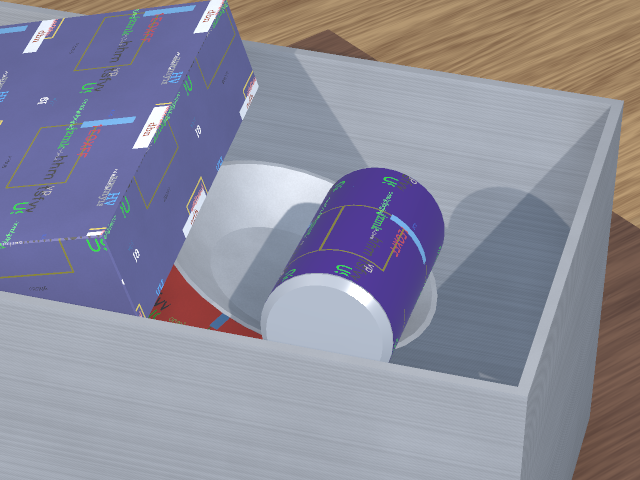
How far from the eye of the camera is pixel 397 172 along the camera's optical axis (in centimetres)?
125.3

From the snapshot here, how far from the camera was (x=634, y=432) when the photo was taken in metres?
1.424

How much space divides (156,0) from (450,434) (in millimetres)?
2365

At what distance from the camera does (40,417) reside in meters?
1.190

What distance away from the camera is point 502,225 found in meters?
1.366

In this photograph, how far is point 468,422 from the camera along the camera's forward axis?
1.119 m

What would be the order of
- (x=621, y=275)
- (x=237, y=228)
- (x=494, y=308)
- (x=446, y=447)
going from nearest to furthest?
(x=446, y=447) < (x=237, y=228) < (x=494, y=308) < (x=621, y=275)

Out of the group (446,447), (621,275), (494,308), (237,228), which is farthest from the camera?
(621,275)

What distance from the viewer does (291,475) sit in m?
1.167

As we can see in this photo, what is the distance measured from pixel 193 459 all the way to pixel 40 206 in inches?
5.63

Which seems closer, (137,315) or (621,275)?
(137,315)

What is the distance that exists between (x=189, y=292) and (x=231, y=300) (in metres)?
0.062

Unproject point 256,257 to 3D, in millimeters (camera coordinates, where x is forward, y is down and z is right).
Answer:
(1295, 9, -34)

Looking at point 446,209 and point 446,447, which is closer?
point 446,447

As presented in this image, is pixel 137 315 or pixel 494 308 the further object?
pixel 494 308

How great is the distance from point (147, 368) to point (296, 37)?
87.90 inches

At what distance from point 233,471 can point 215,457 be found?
0.011 metres

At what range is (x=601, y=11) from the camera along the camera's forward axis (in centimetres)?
343.4

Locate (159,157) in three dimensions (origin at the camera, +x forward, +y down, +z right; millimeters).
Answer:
(1210, -41, -79)

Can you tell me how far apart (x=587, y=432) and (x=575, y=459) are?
0.119ft

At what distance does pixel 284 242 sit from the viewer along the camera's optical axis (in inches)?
51.75

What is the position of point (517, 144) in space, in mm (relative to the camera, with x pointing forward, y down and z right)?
(1333, -52, 108)

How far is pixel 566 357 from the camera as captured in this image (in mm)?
1242
